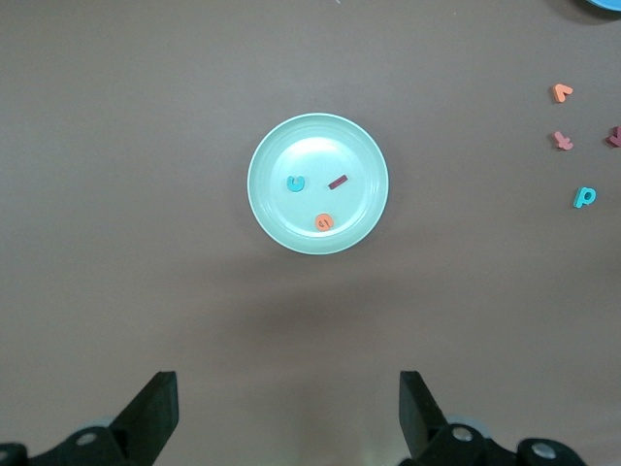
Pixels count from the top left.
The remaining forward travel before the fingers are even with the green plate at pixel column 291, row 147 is 386 mm.
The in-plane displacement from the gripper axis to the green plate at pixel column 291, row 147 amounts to 22 mm left and 157 mm up.
